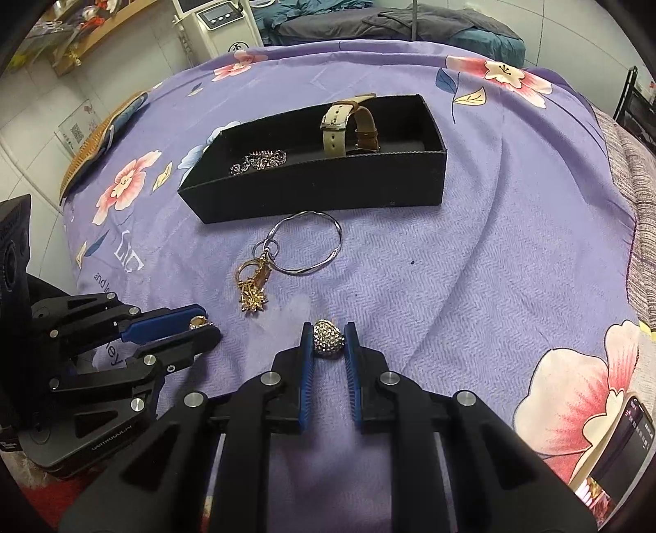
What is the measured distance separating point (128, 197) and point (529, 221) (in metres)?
0.45

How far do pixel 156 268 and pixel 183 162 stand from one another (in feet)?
0.57

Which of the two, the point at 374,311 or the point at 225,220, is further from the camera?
the point at 225,220

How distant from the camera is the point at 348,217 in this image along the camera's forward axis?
164 mm

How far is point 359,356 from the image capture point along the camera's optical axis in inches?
3.68

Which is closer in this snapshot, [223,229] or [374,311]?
[374,311]

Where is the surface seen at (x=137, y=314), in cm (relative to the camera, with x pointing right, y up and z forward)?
(-11.6, -3.0, 12.1)

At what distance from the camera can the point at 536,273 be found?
0.10 meters

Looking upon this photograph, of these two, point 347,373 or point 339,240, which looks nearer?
point 347,373

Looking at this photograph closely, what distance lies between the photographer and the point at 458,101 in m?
0.21

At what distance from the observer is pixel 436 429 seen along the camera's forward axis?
0.06 metres

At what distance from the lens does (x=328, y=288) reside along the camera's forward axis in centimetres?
14.0

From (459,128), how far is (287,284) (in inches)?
7.88

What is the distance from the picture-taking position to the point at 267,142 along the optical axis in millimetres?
223

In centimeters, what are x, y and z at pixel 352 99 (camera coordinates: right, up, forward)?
(1.9, 12.1, 15.3)

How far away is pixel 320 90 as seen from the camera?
297mm

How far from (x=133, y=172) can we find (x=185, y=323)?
351mm

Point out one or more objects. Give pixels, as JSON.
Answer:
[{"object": "white machine", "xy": [221, 20]}, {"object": "phone", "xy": [623, 455]}]
